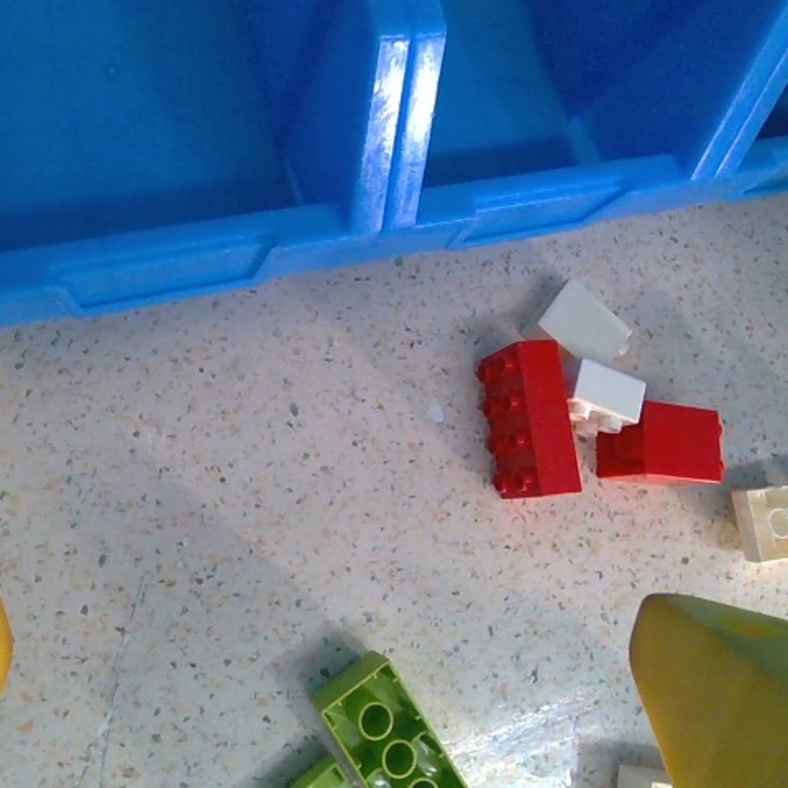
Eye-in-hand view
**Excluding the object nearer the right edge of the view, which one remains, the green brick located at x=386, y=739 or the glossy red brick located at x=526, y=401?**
the green brick

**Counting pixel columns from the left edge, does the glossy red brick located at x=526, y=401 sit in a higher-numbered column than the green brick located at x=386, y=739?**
yes

